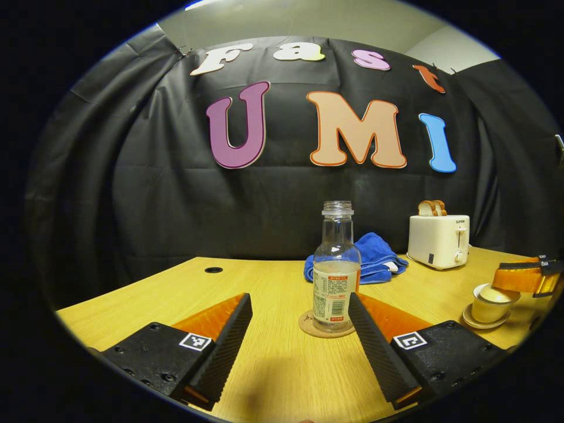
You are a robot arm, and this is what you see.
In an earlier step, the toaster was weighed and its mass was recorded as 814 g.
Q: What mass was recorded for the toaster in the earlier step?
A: 814 g
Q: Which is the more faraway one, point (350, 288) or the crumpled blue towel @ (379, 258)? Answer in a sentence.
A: That would be the crumpled blue towel @ (379, 258).
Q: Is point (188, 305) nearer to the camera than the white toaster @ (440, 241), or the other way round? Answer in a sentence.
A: Point (188, 305) is in front.
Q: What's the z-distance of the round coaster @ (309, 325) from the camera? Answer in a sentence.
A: The round coaster @ (309, 325) sits about 22.1 cm away.
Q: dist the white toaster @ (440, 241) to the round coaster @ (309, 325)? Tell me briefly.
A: roughly 38.5 cm
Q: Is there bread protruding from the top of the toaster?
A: Yes, bread is protruding from the top of the toaster.
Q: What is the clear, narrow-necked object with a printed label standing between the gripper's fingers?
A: A glass bottle
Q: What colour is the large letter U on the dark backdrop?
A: The large letter U is purple.
